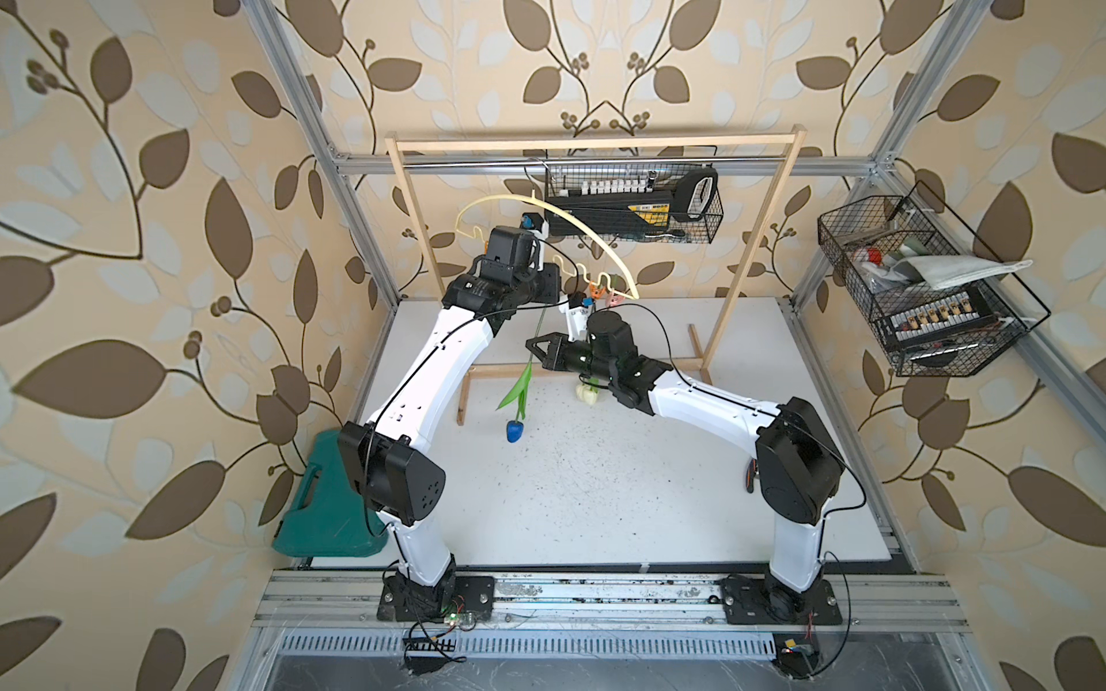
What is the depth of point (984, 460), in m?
0.711
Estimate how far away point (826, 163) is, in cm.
92.7
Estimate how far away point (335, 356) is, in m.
0.988
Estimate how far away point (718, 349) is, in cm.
100.9
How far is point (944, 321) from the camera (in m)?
0.673
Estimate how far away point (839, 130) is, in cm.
89.0
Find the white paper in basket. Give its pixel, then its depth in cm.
(940, 270), 64.5 cm
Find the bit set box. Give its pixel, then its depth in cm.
(964, 310), 66.3 cm
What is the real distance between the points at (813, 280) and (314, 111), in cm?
127.1
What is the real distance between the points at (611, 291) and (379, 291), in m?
0.783
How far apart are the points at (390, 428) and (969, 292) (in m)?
0.876
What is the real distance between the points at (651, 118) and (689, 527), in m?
0.831
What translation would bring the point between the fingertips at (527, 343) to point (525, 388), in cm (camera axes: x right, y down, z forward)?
-0.4, 8.6, -0.4
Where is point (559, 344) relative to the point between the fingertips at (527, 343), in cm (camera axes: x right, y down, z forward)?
6.4, 0.1, -9.3
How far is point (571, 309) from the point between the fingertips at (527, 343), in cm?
12.0
